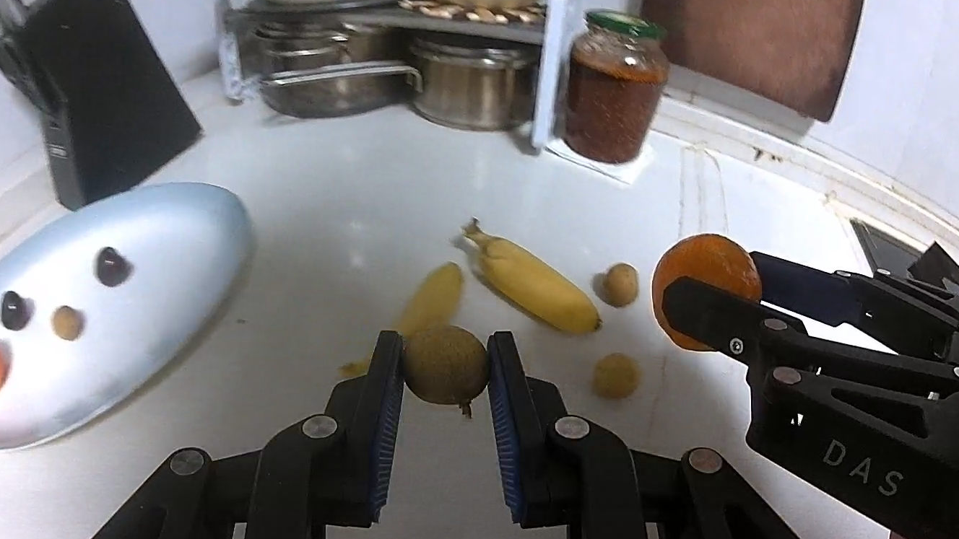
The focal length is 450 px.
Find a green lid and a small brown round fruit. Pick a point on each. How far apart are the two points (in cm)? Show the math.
Green lid: pixel (620, 23), depth ~ 34.9 cm
Small brown round fruit: pixel (443, 361), depth ~ 11.0 cm
Offset across the image ~ 27.3 cm
Depth offset = 34.9 - 11.0 = 23.9 cm
Total distance = sqrt(offset across the image**2 + depth offset**2) = sqrt(27.3**2 + 23.9**2) = 36.3 cm
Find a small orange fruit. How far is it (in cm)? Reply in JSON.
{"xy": [716, 260], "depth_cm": 14.0}
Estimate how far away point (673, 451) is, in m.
0.193
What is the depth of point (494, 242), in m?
0.287
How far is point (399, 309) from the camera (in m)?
0.272
